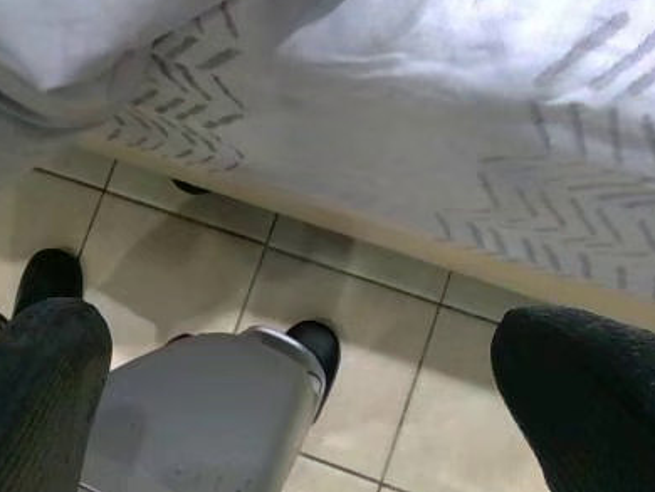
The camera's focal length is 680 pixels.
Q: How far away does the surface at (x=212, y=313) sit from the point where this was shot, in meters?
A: 0.703 m
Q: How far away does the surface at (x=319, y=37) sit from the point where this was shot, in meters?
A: 0.290 m
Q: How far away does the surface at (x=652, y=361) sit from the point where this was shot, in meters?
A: 0.079 m
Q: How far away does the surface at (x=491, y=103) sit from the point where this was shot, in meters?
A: 0.291 m
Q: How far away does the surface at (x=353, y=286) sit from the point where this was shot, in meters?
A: 0.703 m
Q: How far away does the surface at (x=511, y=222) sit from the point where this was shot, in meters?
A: 0.396 m
